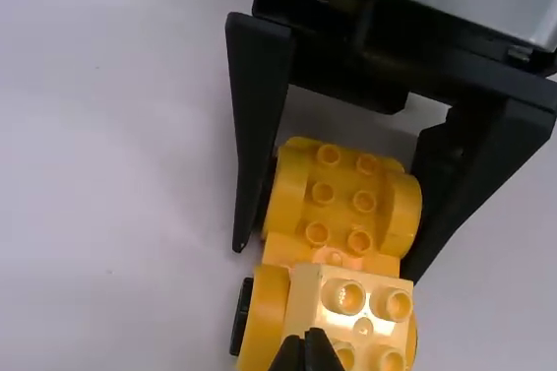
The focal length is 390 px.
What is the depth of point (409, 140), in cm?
19.1
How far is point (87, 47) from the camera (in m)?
0.17
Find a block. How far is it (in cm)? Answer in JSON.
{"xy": [364, 309], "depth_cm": 11.0}
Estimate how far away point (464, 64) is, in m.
0.11
